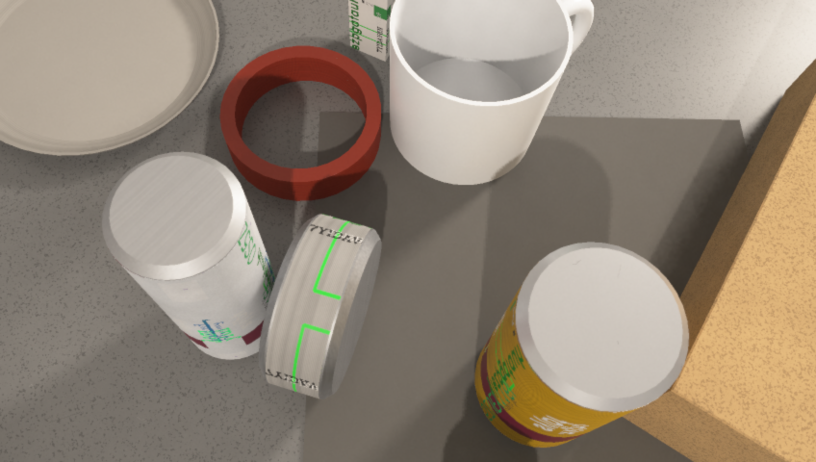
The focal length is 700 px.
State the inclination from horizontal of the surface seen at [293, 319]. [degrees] 29
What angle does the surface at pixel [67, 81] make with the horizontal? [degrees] 0
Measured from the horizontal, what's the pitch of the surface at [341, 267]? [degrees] 11
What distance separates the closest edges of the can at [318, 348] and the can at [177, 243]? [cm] 0.7
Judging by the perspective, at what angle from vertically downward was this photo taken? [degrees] 24
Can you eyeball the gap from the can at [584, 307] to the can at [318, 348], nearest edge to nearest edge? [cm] 6.4
